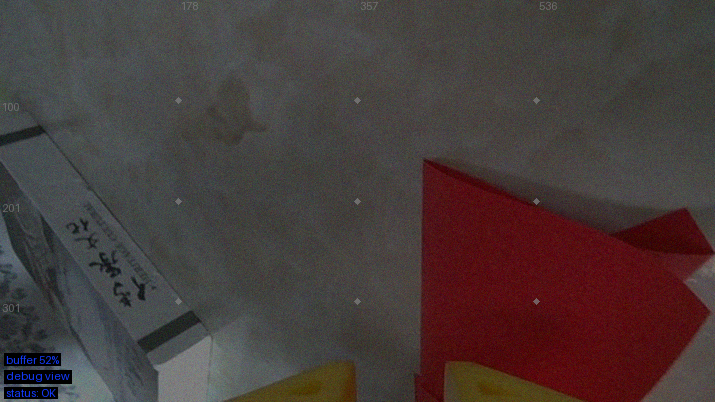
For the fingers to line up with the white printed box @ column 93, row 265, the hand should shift 21.6 centimetres left.
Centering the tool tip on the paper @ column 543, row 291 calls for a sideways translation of 4.2 centimetres right.
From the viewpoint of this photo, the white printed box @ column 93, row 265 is 36.5 centimetres away.
